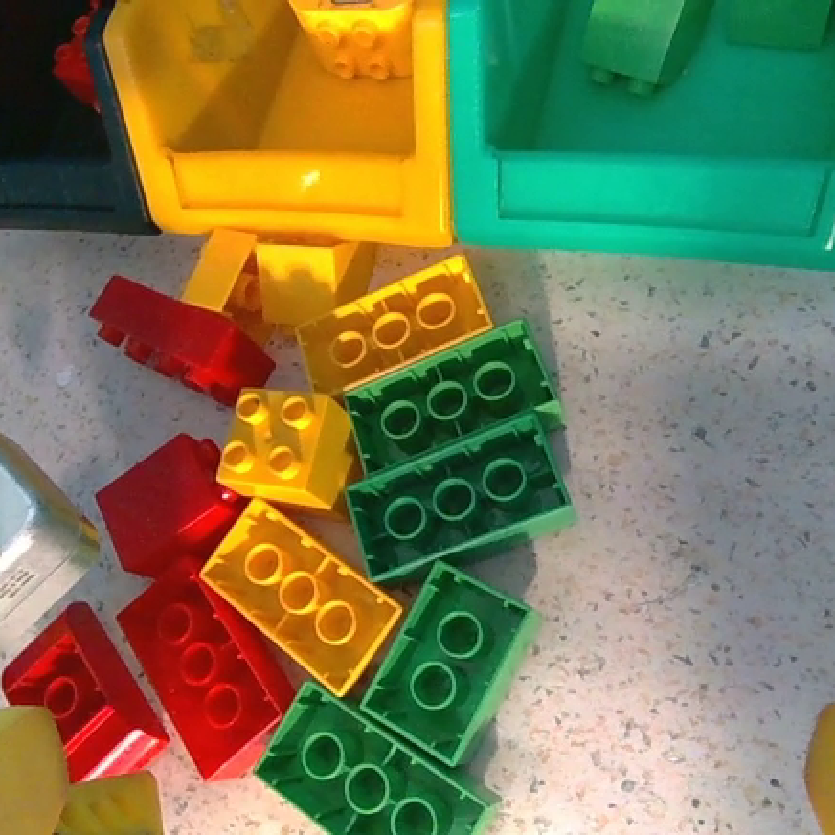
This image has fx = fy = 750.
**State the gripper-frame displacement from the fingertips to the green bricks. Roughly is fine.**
The three-part move needed to put the fingertips on the green bricks is 0.02 m left, 0.10 m down and 0.08 m forward.

